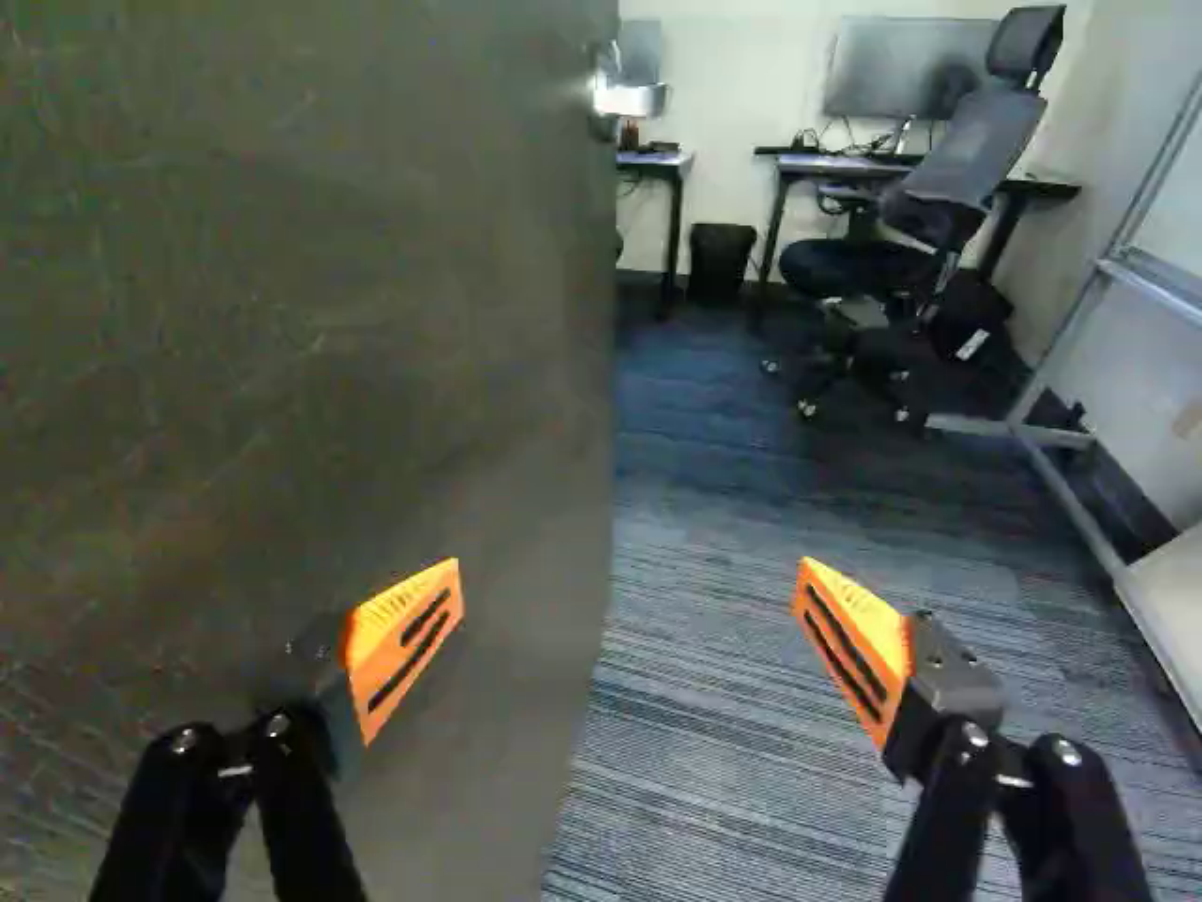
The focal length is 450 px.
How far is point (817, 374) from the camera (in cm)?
201.5
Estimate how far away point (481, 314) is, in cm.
27.9
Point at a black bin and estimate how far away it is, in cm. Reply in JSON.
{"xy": [720, 245], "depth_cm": 247.0}
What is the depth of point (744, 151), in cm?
235.7
